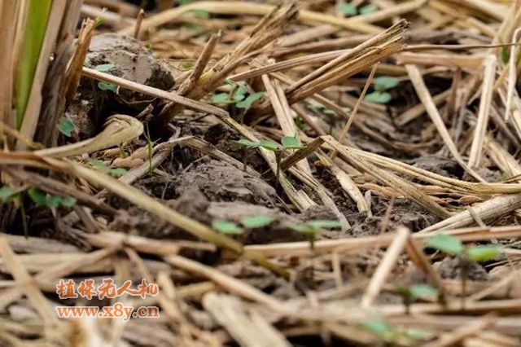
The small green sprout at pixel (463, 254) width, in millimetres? Roughly 30 mm
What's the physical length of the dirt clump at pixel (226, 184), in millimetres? Roughly 49 mm
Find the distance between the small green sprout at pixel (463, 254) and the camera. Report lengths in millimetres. Roughly 488 mm
